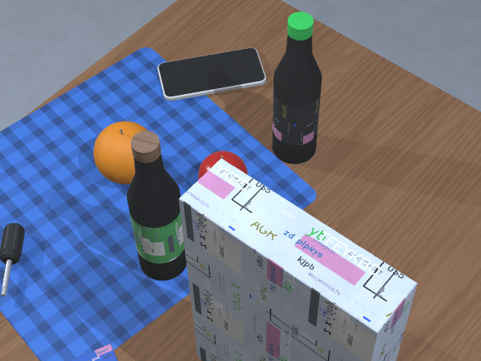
Which one is less deep in the scene, the box @ (283, 280) or the bottle @ (155, 211)? Reply in plain English. -> The box, it seems.
In this picture, how far from the camera is the screwdriver @ (10, 250)? Roughly is fine. Reply in plain English. -> Estimated at 110 cm.
Is the spot at pixel (346, 138) nearer the camera than the spot at pixel (352, 310) is? -> no
From this vantage point, how far off is the spot at pixel (267, 350)? Roughly is fine. Reply in plain English. -> Around 88 cm.
